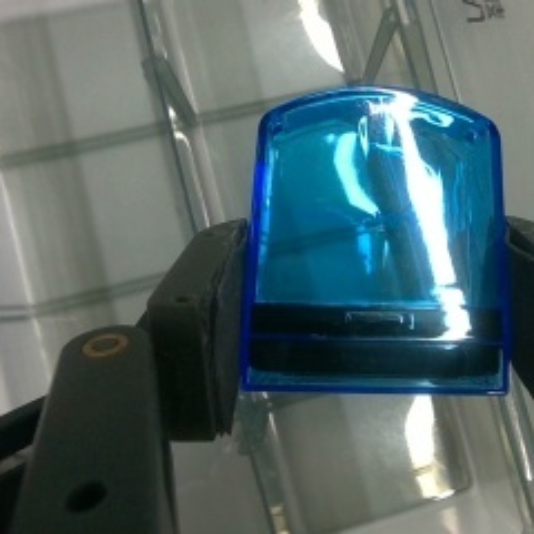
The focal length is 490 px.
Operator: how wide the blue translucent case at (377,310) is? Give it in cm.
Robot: It's about 4.7 cm across.
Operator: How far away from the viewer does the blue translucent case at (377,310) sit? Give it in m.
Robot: Roughly 0.089 m.
